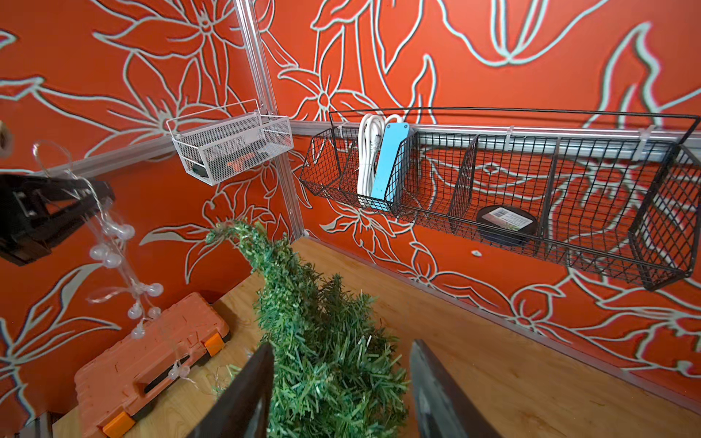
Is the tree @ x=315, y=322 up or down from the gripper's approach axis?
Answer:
down
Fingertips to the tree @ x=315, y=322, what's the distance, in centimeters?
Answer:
14.0
